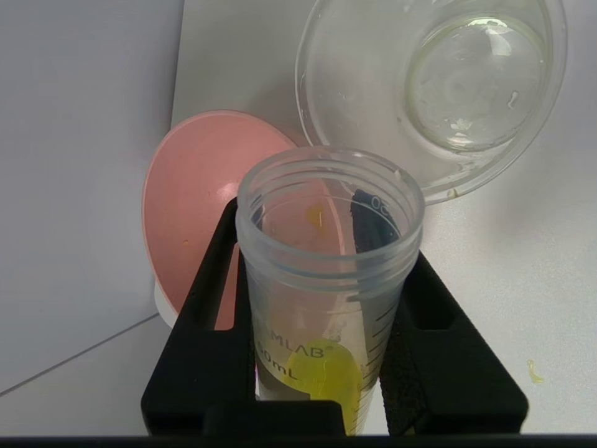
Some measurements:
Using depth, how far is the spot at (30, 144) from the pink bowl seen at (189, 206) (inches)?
4.2 in
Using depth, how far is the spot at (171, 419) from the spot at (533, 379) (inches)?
9.3 in
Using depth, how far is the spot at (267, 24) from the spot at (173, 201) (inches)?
5.3 in
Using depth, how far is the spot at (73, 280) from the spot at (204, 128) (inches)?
7.2 in
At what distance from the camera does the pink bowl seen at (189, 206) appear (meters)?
0.275 m
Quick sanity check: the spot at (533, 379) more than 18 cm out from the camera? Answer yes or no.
yes
